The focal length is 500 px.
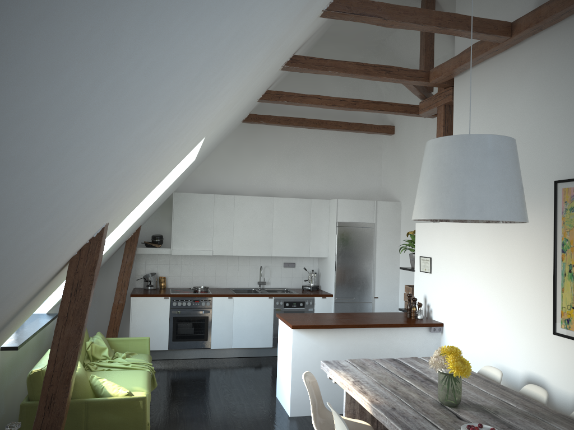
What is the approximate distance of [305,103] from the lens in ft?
21.0

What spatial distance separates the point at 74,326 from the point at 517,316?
347 cm

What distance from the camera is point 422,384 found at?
355cm

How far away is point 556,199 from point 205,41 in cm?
340

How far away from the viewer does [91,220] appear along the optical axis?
7.39 ft

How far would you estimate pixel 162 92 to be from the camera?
4.51 feet

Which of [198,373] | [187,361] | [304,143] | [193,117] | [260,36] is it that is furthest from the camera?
[304,143]

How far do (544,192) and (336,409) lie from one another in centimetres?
288

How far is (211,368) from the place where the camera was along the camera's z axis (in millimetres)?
6570

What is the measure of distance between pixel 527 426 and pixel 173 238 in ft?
17.7

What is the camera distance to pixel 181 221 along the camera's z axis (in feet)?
23.8

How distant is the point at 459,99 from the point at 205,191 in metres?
4.13

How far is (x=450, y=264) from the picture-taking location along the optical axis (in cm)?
524

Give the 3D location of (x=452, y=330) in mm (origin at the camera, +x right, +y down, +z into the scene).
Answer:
(1720, 1196, 5161)

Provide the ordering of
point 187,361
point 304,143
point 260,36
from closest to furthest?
point 260,36, point 187,361, point 304,143

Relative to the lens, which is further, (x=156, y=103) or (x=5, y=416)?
(x=5, y=416)

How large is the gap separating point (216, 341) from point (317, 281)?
79.7 inches

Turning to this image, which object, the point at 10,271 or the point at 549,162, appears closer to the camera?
the point at 10,271

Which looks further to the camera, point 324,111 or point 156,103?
point 324,111

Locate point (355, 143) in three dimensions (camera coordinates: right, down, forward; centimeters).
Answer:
(115, -121, 843)

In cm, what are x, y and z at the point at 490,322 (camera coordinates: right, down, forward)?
(187, 99, 457)

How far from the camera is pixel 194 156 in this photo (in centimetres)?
509

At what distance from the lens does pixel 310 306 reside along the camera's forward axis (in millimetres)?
7390
